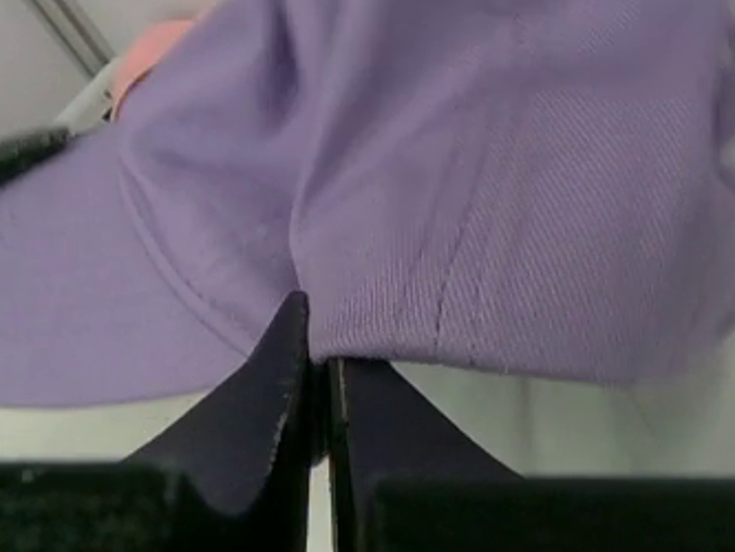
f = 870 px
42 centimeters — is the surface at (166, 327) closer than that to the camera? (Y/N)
Y
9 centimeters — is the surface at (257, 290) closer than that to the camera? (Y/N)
N
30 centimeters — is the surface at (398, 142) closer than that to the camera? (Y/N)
Y
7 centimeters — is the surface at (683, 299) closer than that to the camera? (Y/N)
N
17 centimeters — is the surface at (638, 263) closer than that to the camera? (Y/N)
Y
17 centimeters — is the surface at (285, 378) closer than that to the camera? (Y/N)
Y
